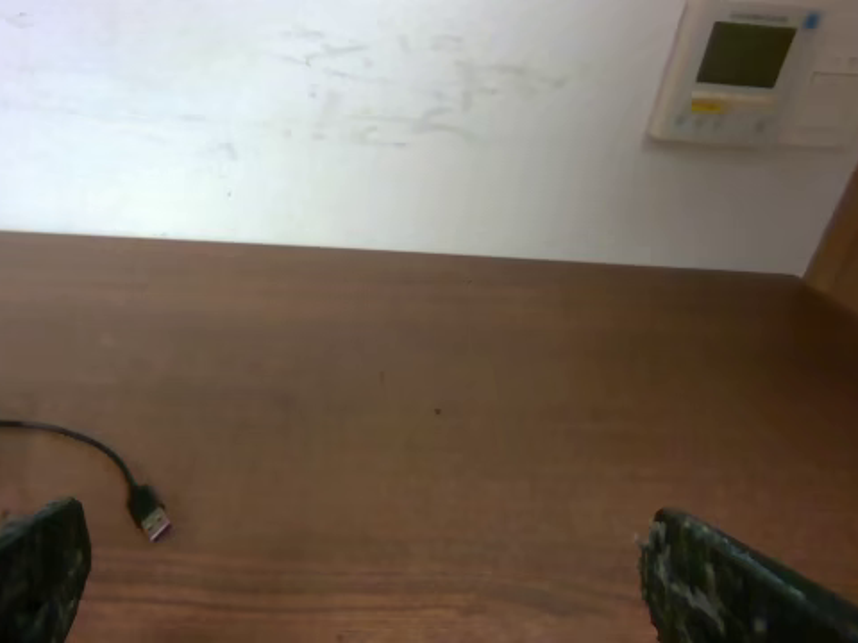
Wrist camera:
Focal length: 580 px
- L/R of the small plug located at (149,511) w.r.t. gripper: Left.
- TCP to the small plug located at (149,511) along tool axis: 15.6 centimetres.
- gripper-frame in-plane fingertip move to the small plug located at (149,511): Left by 11.5 centimetres and down by 14.1 centimetres.
